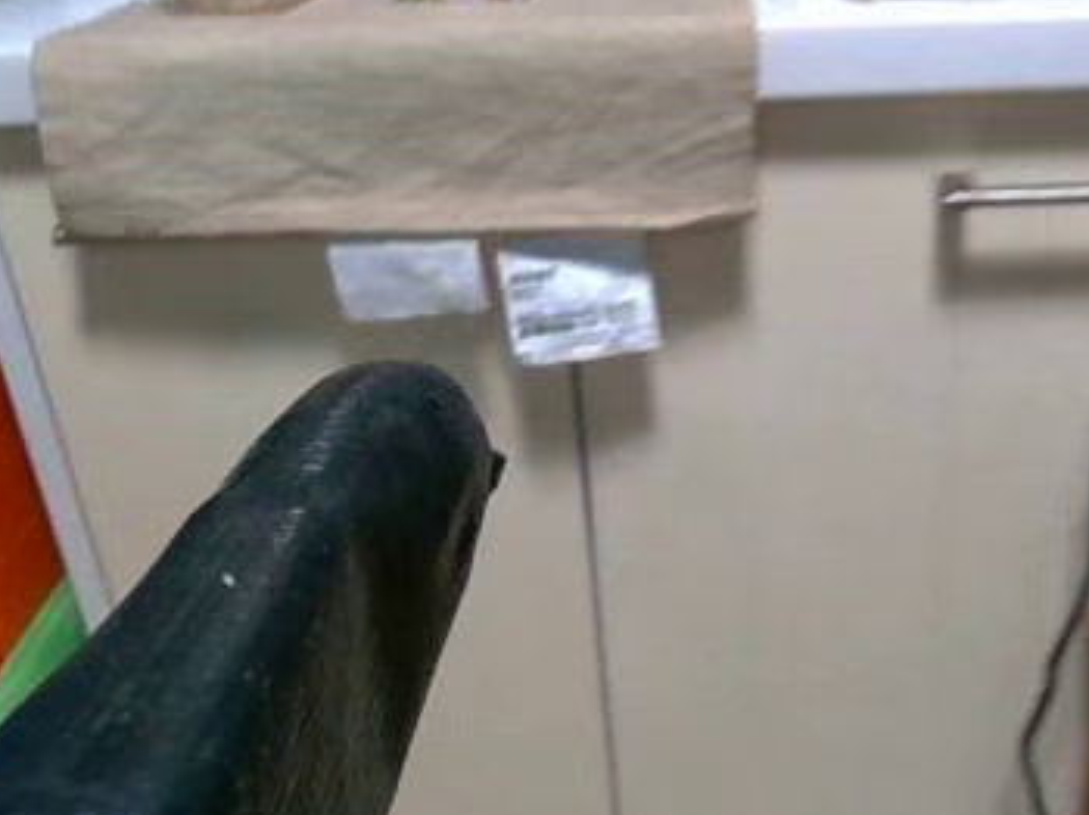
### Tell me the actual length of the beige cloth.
0.316 metres.

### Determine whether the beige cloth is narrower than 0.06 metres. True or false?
False.

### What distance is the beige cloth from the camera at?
0.553 metres.

